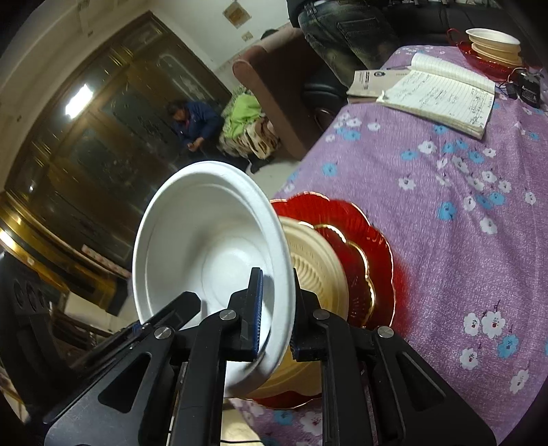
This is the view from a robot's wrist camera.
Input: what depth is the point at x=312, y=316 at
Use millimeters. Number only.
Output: 77
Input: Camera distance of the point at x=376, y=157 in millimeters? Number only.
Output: 236
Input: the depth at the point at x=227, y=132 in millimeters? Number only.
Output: 1745
